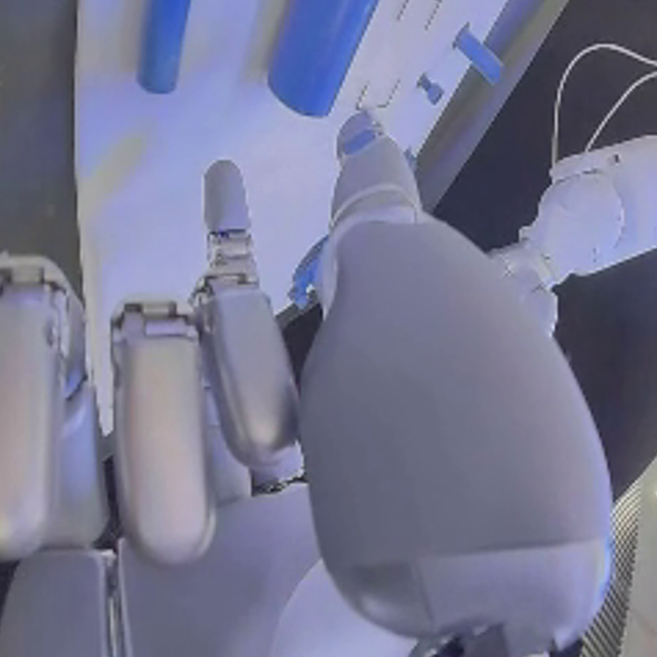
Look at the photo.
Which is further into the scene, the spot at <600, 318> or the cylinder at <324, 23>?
spot at <600, 318>
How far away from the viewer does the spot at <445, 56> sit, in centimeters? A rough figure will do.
28
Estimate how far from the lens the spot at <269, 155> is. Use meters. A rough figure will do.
0.21
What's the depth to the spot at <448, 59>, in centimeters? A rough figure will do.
29
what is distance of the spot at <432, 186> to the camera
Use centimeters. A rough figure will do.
66
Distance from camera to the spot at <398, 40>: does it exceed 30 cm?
Nope.
